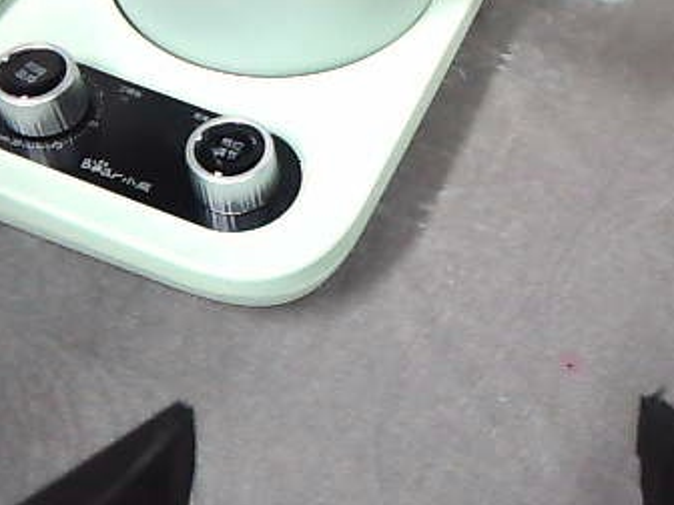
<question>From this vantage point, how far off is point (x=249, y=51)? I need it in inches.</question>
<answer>14.6</answer>
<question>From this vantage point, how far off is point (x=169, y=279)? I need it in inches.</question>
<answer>13.8</answer>
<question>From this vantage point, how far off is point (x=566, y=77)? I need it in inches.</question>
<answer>17.9</answer>
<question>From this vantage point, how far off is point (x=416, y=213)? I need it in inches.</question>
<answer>16.2</answer>
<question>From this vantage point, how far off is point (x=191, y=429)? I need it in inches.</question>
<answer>5.1</answer>
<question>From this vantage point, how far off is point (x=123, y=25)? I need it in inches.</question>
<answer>15.7</answer>
